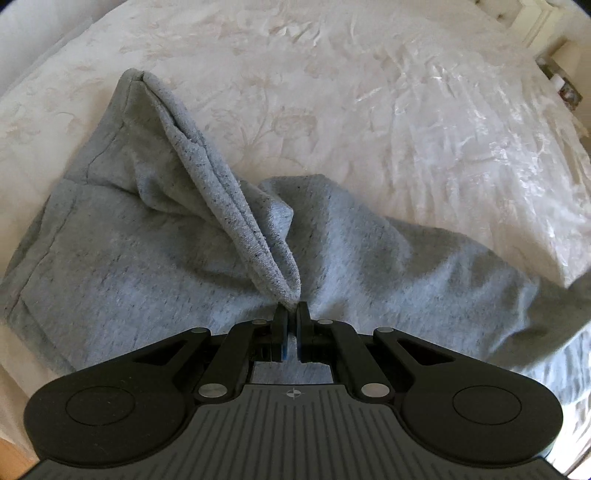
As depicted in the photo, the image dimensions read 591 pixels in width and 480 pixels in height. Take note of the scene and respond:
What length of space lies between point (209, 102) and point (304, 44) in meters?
0.231

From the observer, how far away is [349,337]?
0.089 m

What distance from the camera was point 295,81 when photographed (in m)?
0.339

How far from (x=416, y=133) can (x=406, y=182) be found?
101mm

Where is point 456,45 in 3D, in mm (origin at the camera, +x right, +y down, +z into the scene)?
(523, -656, 575)

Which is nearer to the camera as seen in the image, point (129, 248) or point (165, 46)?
point (129, 248)

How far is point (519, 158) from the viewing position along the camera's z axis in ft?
1.315

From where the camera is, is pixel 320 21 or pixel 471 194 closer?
pixel 471 194

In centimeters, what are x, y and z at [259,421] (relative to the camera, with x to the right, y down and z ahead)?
(-0.7, 3.6, 5.1)

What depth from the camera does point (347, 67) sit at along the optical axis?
0.375 meters

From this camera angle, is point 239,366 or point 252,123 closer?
point 239,366

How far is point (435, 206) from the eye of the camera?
29.9 centimetres

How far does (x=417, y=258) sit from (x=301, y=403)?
0.682ft

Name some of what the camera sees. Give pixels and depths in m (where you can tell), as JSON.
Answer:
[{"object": "nightstand", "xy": [562, 81]}, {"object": "white bedspread", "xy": [332, 92], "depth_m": 0.339}]

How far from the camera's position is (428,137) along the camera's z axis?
343mm

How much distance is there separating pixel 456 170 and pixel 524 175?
9.03 inches

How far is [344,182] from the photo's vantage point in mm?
288

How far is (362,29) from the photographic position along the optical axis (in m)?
0.464
